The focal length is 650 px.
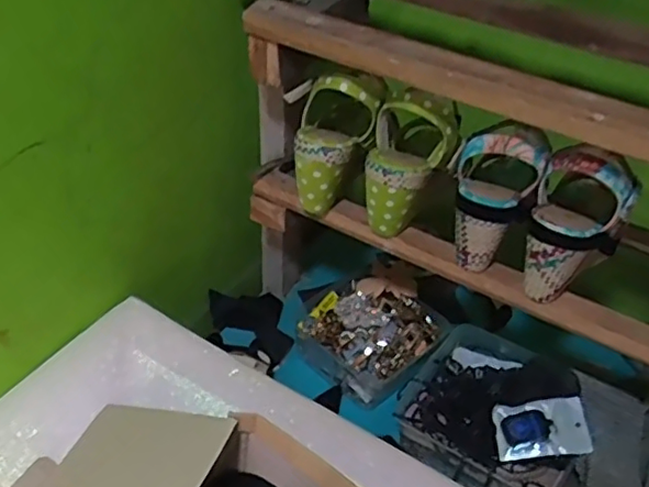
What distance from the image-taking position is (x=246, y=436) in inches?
21.99

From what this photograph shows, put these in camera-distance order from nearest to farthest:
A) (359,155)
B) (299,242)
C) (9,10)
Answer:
(9,10) → (359,155) → (299,242)

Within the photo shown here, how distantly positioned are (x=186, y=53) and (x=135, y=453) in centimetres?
42.3

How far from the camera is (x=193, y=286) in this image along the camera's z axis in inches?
34.80

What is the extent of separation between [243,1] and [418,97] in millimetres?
225

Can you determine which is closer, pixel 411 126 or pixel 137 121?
pixel 137 121

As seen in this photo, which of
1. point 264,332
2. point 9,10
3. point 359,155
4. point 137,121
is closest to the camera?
point 9,10

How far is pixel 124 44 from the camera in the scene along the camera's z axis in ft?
2.115

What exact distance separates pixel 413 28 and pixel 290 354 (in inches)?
18.88

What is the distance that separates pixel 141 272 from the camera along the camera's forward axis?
2.565ft

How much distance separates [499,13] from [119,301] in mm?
514

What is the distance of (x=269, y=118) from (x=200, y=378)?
323 mm

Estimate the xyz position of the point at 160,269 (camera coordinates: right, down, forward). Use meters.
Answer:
(-0.206, 0.034, 0.815)

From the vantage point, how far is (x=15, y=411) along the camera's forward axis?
0.631 m

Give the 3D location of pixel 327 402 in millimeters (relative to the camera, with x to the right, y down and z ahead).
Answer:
(4, 206, 827)

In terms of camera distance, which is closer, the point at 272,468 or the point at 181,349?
the point at 272,468

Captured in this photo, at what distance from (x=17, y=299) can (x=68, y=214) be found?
0.315 feet

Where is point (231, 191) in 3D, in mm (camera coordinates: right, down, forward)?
(-125, -67, 877)

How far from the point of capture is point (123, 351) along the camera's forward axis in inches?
27.24

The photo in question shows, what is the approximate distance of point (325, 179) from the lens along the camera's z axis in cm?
68.7

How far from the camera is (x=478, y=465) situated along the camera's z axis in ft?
2.312

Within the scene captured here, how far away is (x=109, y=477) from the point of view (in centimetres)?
53.9
